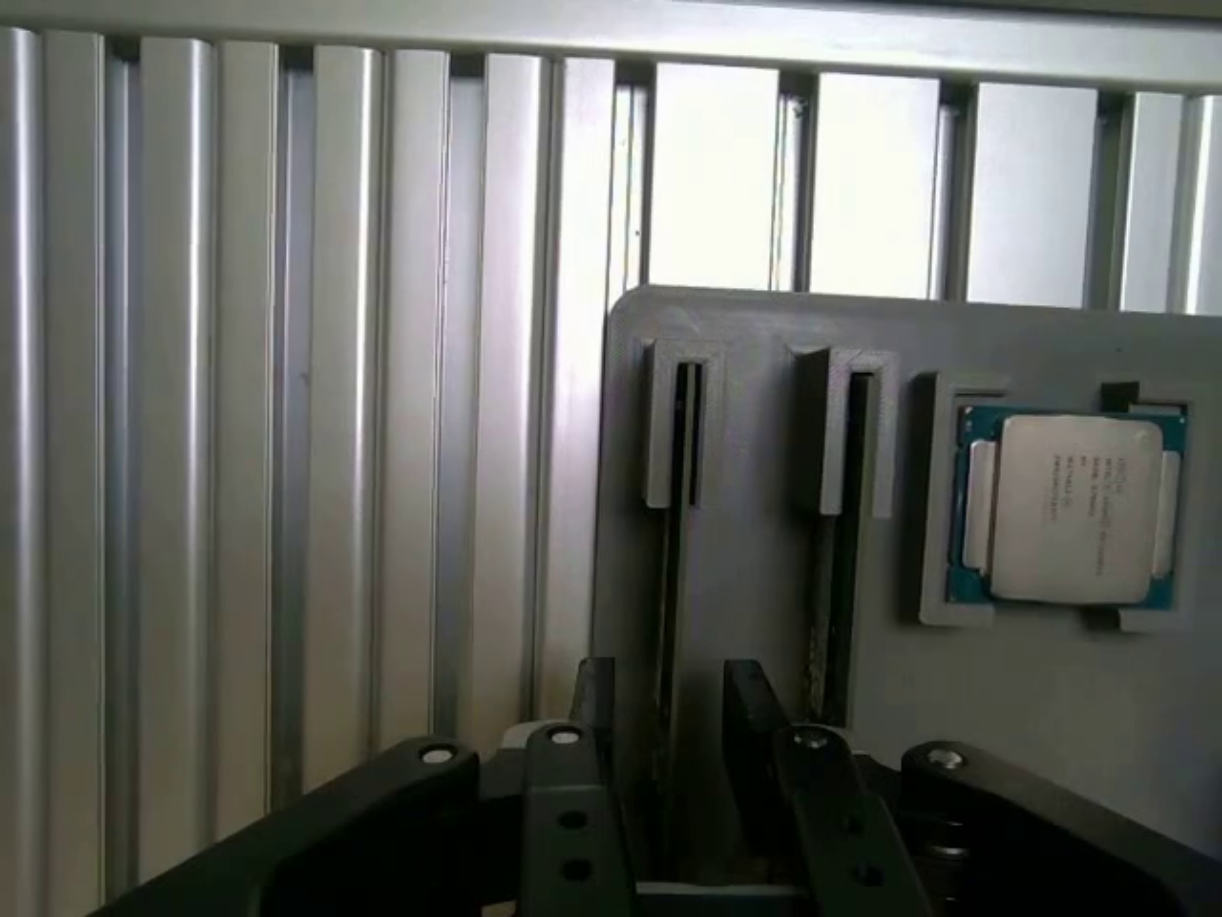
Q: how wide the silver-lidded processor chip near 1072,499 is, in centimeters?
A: The silver-lidded processor chip near 1072,499: about 3.7 centimeters.
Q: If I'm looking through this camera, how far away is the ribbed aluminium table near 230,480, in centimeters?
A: About 18.1 centimeters.
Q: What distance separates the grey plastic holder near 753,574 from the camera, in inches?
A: Somewhere near 7.1 inches.
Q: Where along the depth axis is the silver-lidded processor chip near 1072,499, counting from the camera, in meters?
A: About 0.167 meters.
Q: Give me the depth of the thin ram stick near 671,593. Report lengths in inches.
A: Approximately 6.9 inches.
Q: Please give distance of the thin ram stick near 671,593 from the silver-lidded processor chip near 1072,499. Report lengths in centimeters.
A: They're about 9.2 centimeters apart.
